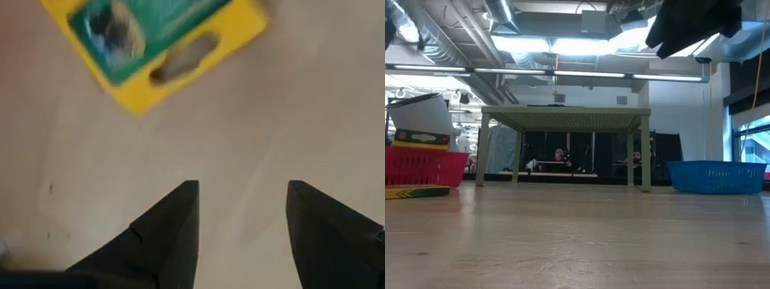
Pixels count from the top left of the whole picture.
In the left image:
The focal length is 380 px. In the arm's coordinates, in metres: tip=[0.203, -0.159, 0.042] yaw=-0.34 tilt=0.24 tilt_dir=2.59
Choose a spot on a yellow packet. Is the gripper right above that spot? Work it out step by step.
Yellow packet: at (146, 19)
Spot straight below the gripper: (259, 145)
Offset right in the picture ≈ -0.042 m
Offset up in the picture ≈ 0.050 m
Picture right, in the arm's axes = (cos(yaw), sin(yaw)) = (cos(-0.34), sin(-0.34)) = (0.943, -0.333)
Picture up, in the arm's axes = (-sin(yaw), cos(yaw)) = (0.333, 0.943)
Move = offset right × picture right + offset up × picture up = -0.042 × (0.943, -0.333) + 0.050 × (0.333, 0.943) = (-0.023, 0.061) m
Goal = tip + move = (0.203, -0.159) + (-0.023, 0.061) = (0.180, -0.098) m
Length of the move = √((-0.023)² + 0.061²) = 0.065 m
Lined up (within 0.02 m)? 0.065 ≥ 0.02, so no
